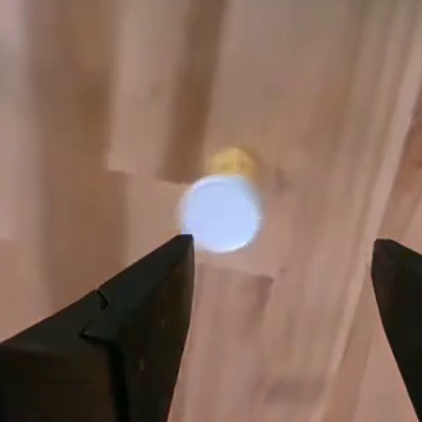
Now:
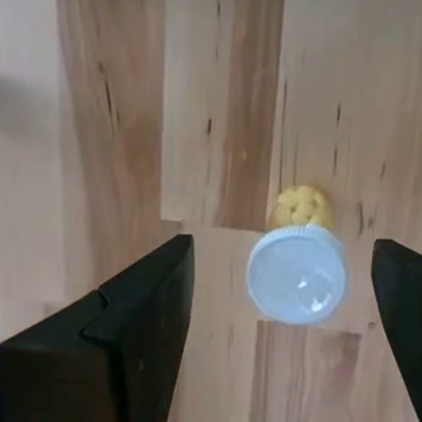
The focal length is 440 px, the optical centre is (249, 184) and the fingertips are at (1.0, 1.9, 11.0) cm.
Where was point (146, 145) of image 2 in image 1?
[98, 102]
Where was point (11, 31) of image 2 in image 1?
out of view
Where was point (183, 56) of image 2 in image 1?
[137, 26]
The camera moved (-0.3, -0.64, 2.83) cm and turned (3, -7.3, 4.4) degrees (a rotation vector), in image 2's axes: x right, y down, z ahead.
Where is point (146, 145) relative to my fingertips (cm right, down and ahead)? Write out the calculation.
Same point in image 1: (98, 102)
Lens distortion: small
Corrected for the turn = (98, 102) rotated by (-3, 7.3, -4.4) degrees = (155, 137)
Disparity in x = 155 − 146 = 9 px, too small to triangulate
Estimated depth ≈ 17.5 cm
Right of the camera = (x − centre x) × depth ÷ focal length = (146 − 249) × 17.5 ÷ 440 = -4.1 cm
Down from the camera = (y − centre y) × depth ÷ focal length = (145 − 184) × 17.5 ÷ 440 = -1.6 cm
From the fingertips = (right, down, depth) − fingertips = (-4.1, -1.6, 17.5) − (1.0, 1.9, 11.0) = (-5.1, -3.5, 6.5) cm
Between the fingers? no
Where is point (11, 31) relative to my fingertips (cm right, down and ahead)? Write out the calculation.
Same point in image 1: out of view, so can't triangulate
Estimated depth ≈ 17.3 cm
Right of the camera ≈ -9.5 cm
Down from the camera ≈ -6.1 cm
From the fingertips = (right, down, depth) − fingertips = (-9.5, -6.1, 17.3) − (1.0, 1.9, 11.0) = (-10.5, -8.0, 6.3) cm
Between the fingers? no
